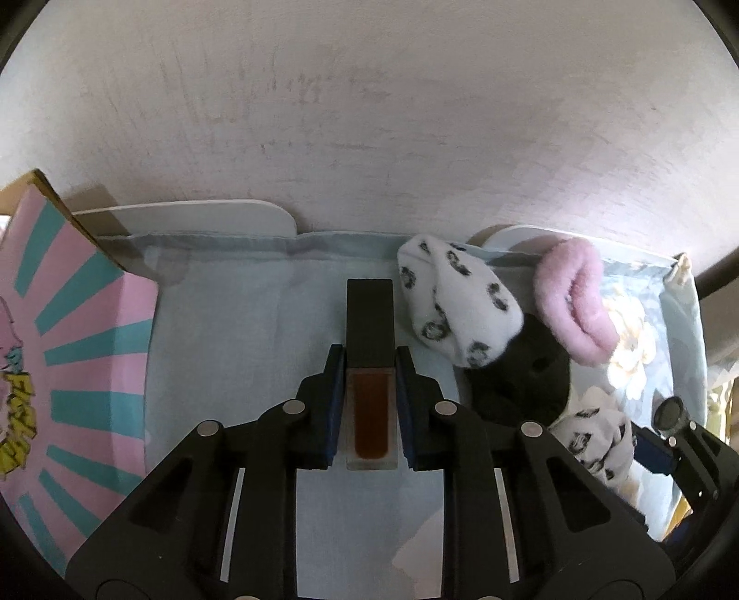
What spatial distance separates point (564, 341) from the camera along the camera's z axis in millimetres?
122

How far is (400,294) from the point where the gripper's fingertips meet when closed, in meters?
0.04

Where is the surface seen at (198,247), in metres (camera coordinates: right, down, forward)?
(-0.099, -0.021, 0.141)

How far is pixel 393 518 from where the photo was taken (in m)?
0.11

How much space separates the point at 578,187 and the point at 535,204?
0.089ft

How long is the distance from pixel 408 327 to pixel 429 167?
0.08 m

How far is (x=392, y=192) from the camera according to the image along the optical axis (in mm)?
124

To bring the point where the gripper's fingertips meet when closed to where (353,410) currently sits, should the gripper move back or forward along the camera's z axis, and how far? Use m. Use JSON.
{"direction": "back", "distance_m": 0.023}

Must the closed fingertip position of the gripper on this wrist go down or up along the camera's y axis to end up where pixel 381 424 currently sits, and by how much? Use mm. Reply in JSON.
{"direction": "down", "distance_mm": 22}

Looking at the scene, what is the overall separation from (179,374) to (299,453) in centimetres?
9.7

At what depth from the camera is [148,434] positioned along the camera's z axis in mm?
97

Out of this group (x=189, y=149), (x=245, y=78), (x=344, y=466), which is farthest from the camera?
(x=344, y=466)

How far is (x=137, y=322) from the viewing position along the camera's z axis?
0.351 feet

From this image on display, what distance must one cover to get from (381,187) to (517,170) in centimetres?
6.2

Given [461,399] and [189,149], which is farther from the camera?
[461,399]

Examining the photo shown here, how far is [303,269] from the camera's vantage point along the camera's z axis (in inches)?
5.86

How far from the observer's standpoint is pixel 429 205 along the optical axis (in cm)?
13.2

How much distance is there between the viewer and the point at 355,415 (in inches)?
4.21

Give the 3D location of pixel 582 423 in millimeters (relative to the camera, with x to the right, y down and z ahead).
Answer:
(106, 70, 101)

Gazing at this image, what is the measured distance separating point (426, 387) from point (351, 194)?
0.09 m

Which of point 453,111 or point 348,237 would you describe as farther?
point 348,237

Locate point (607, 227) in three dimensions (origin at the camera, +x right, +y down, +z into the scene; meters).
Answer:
(0.154, -0.037, 0.136)

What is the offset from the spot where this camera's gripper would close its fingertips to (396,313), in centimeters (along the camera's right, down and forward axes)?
(1.3, -2.0, 1.7)

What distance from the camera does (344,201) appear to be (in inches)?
5.06

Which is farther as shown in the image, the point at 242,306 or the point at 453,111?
the point at 242,306

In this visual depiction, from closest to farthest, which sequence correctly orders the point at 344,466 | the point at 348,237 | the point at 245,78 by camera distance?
the point at 245,78 → the point at 344,466 → the point at 348,237

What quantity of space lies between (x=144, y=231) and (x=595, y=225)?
275 millimetres
